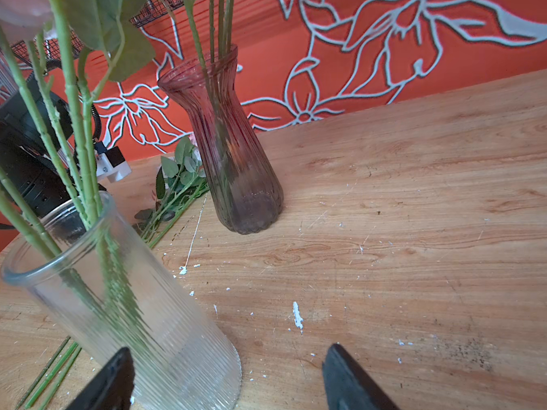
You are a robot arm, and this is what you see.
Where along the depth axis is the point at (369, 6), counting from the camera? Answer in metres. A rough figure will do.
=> about 0.49 metres
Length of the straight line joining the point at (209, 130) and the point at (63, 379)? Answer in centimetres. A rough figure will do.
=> about 33 centimetres
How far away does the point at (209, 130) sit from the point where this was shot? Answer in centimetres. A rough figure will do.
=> about 32 centimetres
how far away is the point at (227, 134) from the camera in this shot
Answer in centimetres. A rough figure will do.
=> about 32 centimetres
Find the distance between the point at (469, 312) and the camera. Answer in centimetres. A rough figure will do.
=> about 26 centimetres
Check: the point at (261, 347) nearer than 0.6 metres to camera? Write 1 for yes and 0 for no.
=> 1
